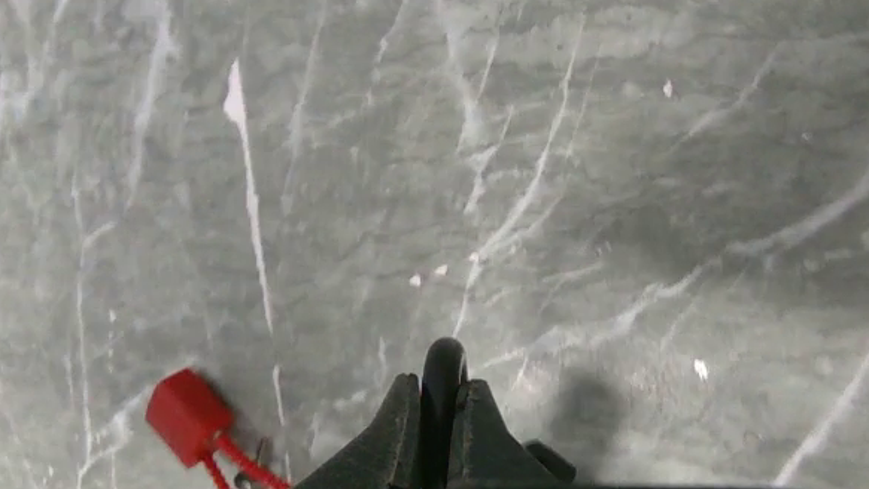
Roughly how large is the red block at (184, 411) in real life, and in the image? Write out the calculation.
Real span ≈ 3.5 cm
Endpoints: (159, 382), (214, 445)
Apparent span = √((214 − 159)² + (445 − 382)²) = 84 px
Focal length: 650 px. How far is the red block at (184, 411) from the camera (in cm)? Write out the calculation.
Distance from the camera = focal length × real span ÷ apparent span = 650 × 3.5 ÷ 84 = 27.1 cm
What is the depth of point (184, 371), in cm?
27.6
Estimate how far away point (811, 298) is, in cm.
16.2
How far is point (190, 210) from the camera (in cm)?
25.6
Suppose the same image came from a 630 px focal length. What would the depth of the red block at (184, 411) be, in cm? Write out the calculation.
Distance from the camera = focal length × real span ÷ apparent span = 630 × 3.5 ÷ 84 = 26.2 cm
